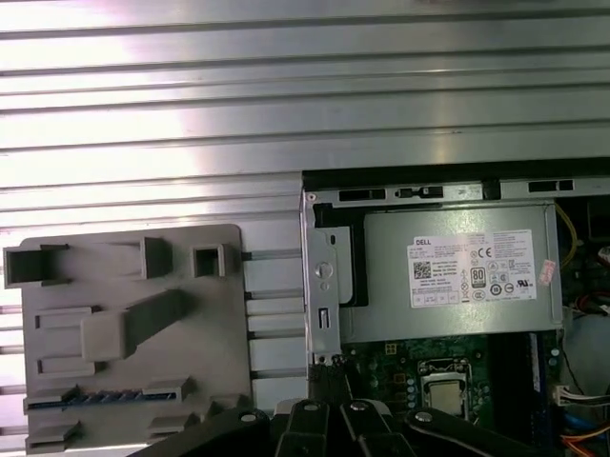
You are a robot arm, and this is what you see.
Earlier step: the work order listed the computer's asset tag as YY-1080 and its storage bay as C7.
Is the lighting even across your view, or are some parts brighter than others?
It's uneven, with bright glare at the upper left and darker areas toward the lower right.
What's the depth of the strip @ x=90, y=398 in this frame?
about 13.8 in
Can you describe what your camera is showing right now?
My gripper is over an open desktop computer that sits on a ridged metal surface, next to a grey plate with raised brackets.
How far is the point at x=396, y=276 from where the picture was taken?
about 8.9 in
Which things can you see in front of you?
I can see an open computer case with a Dell power supply, a green circuit board and coloured wires, a grey holder plate with raised brackets, a ridged metal surface and my dark gripper.
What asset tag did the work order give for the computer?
The work order gave the asset tag as YY-1080.
